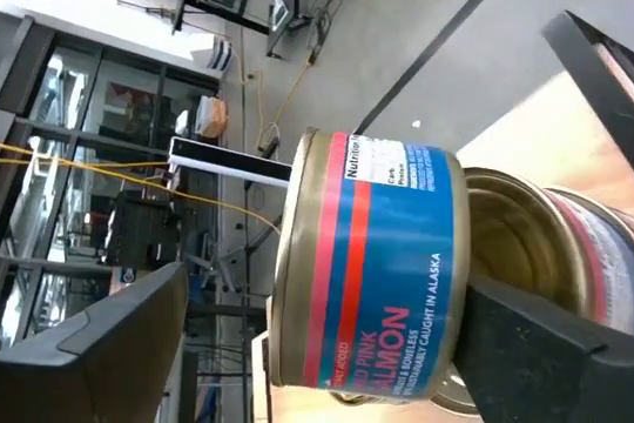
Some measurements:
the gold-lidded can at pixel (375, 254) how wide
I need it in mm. Roughly 42 mm.
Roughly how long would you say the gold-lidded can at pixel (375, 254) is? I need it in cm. 6.8 cm, roughly.
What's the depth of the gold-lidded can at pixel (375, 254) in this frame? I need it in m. Depth: 0.084 m.
